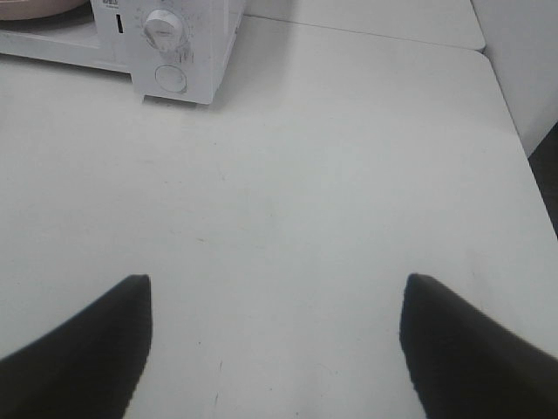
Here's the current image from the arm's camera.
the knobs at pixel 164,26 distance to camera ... 42.7 centimeters
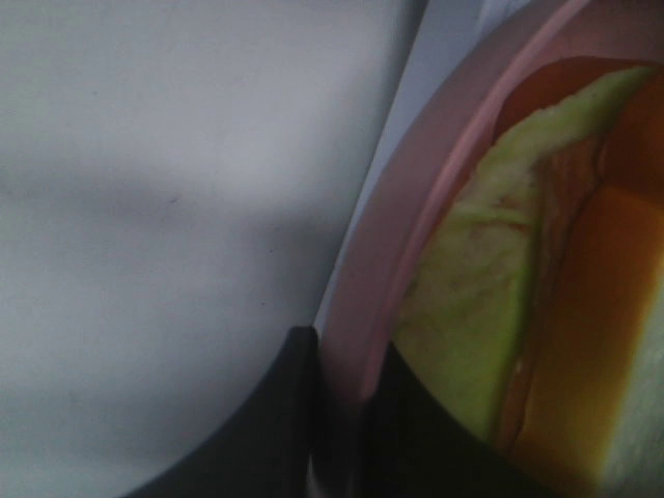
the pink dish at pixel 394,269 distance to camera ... 8.5 centimeters
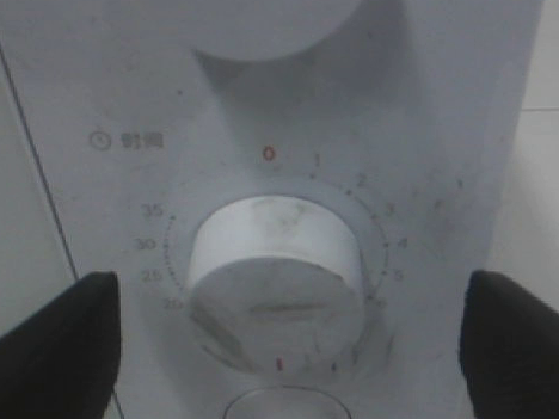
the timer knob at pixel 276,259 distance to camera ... 11.4 centimeters
